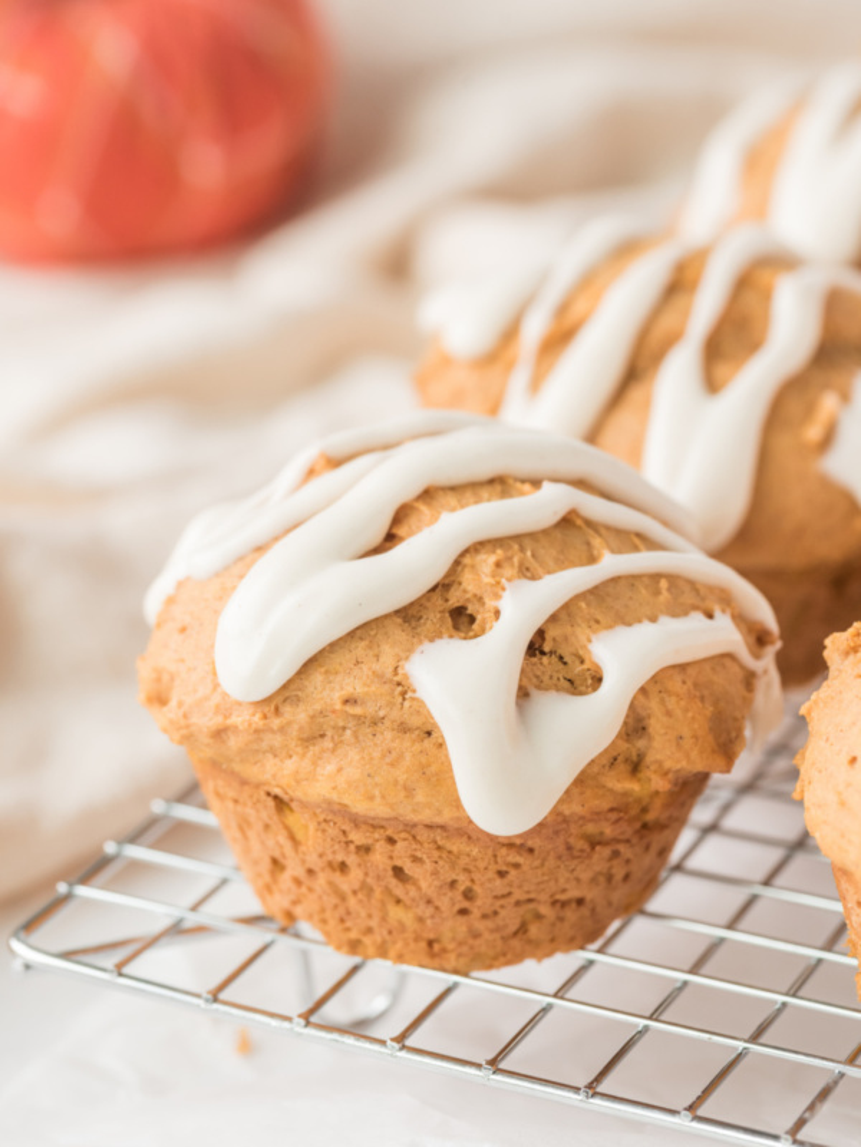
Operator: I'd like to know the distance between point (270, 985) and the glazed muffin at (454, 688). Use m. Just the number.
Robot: 0.078
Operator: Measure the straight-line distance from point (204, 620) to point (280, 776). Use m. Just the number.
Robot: 0.022
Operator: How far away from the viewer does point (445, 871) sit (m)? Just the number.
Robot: 0.286
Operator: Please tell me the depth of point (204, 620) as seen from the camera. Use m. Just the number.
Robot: 0.286
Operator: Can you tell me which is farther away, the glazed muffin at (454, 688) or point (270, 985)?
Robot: point (270, 985)
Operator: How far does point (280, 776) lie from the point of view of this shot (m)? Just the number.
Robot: 0.278
